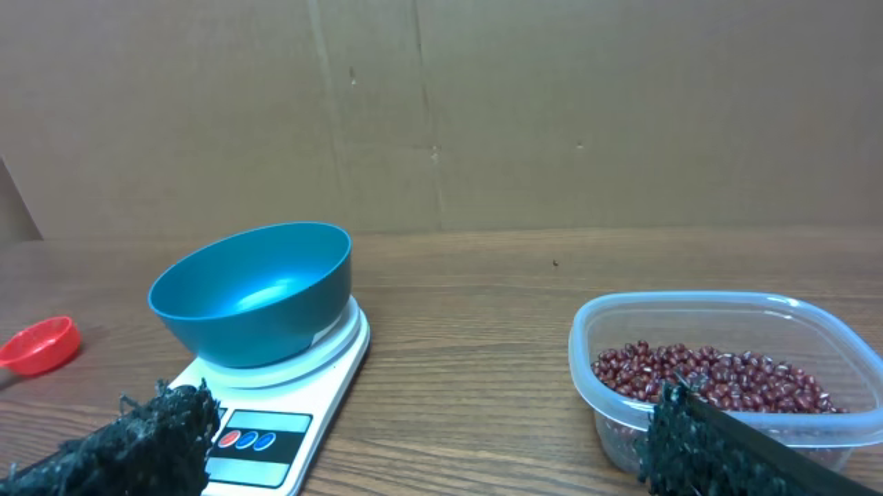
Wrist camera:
As seen in the photo, from the white scale at (280, 398) the gripper is off to the right.
to line up with the gripper, the blue bowl at (250, 310) should go in the frame to the right.
In image terms, the vertical direction the white scale at (280, 398) must move to reach the blue bowl at (250, 310) is up.
